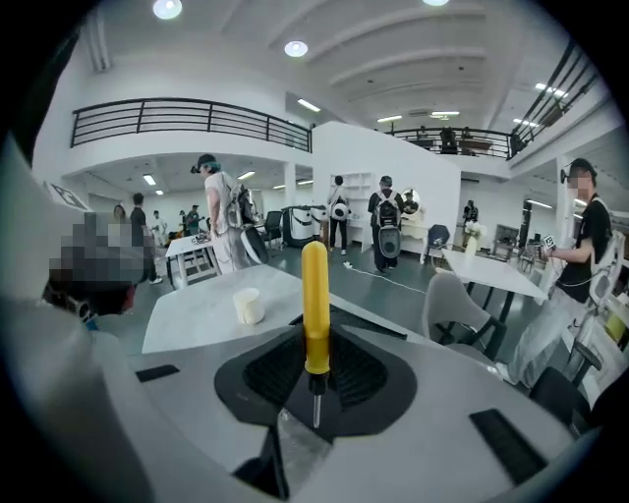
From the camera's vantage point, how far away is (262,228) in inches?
126.39

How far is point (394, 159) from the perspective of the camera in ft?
9.405

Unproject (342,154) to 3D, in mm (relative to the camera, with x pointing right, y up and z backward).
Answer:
(697, 2675, -3621)

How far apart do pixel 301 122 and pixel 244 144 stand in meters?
3.711

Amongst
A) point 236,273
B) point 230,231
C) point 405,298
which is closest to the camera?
point 236,273

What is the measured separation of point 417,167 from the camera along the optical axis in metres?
2.627

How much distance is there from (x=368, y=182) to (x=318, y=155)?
1.887 m

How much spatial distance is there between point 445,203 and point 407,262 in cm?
151.5

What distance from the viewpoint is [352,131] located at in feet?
10.717

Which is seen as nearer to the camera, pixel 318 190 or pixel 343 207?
pixel 343 207

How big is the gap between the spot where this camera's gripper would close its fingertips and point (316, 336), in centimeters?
1.3

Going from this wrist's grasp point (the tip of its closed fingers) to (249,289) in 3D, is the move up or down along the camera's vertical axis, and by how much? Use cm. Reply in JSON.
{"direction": "down", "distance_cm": 7.3}

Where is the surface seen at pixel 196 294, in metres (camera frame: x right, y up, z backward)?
(-0.550, -0.193, -0.551)

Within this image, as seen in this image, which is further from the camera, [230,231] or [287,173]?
[287,173]

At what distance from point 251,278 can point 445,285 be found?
97.7 cm

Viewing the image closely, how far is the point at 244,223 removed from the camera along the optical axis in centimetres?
147.4

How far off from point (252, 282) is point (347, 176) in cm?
386.1

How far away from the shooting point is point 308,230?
4.005m

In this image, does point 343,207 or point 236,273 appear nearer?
point 236,273

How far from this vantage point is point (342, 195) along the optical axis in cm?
326.2

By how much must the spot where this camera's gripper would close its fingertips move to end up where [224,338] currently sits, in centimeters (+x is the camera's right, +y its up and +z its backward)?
(-26.1, -19.8, -24.7)

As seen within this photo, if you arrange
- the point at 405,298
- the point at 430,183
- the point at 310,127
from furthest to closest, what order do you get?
1. the point at 310,127
2. the point at 430,183
3. the point at 405,298

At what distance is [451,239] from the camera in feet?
8.175

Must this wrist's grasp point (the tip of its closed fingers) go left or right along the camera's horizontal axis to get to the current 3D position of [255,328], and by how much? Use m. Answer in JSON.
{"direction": "left", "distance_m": 0.183}

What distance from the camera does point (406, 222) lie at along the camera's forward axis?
293.4cm

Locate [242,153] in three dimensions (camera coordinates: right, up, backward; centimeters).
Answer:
(-168.5, 221.4, -277.5)

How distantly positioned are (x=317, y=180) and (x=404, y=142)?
2616mm
